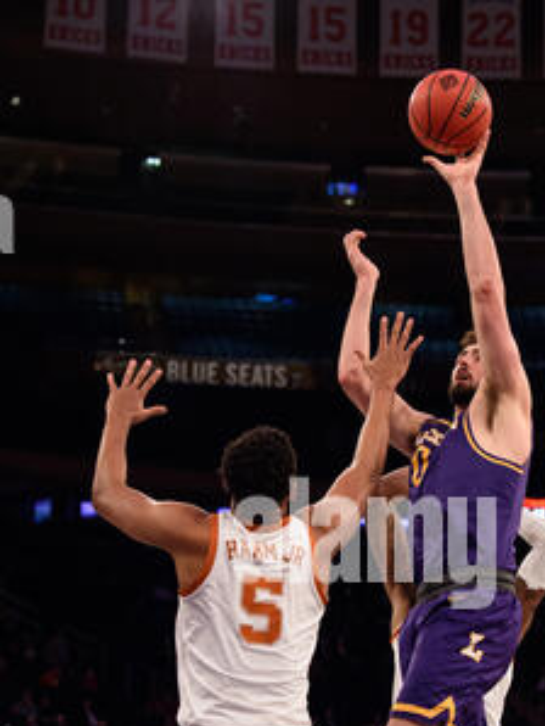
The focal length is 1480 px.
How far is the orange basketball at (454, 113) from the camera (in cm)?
533.2
